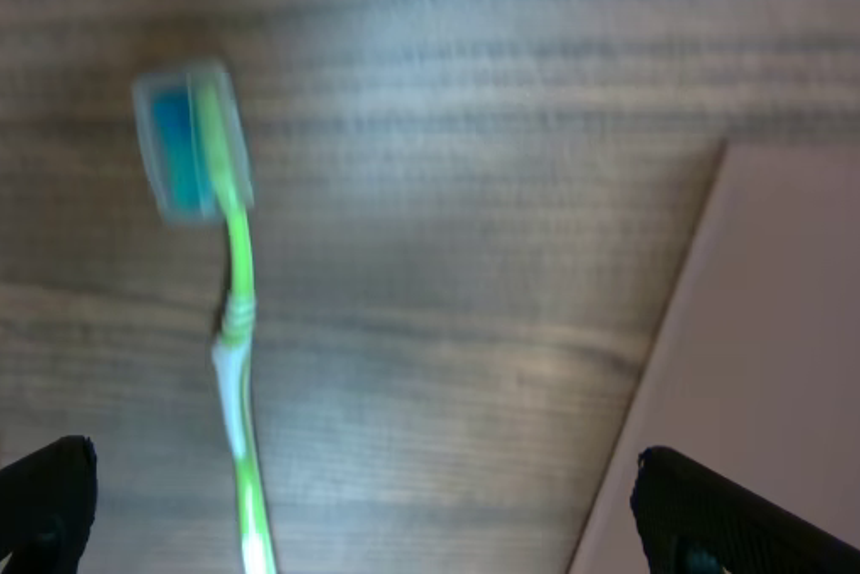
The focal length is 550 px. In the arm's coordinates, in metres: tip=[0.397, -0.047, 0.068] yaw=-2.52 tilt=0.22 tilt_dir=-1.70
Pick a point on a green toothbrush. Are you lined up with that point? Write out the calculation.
Green toothbrush: at (185, 105)
Where the gripper would land: (328, 310)
Gap right in the image ≈ -0.035 m
Gap up in the image ≈ 0.059 m
Image right, in the arm's axes = (cos(yaw), sin(yaw)) = (cos(-2.52), sin(-2.52)) = (-0.813, -0.582)
Image up, in the arm's axes = (-sin(yaw), cos(yaw)) = (0.582, -0.813)
Move = gap right · image right + gap up · image up = -0.035 · (-0.813, -0.582) + 0.059 · (0.582, -0.813) = (0.063, -0.028) m
Goal = tip + move = (0.397, -0.047) + (0.063, -0.028) = (0.460, -0.075) m
Length of the move = √(0.063² + (-0.028)²) = 0.069 m
Lined up (within 0.02 m)? 0.069 ≥ 0.02, so no
